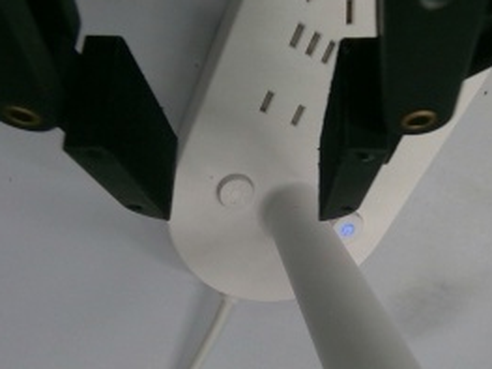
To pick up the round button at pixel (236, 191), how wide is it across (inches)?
It measures about 0.5 inches.
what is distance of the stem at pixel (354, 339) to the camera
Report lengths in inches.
4.0 inches or so.
